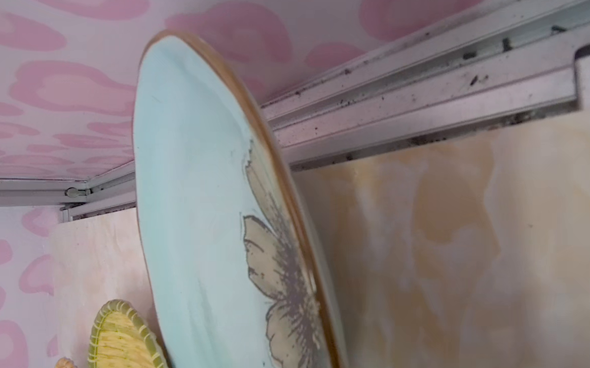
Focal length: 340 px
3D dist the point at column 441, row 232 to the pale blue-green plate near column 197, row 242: 0.130 metres
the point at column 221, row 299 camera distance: 0.182 metres
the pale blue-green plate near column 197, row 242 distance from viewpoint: 0.191 metres
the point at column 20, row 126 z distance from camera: 0.313 metres
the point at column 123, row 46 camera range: 0.191 metres
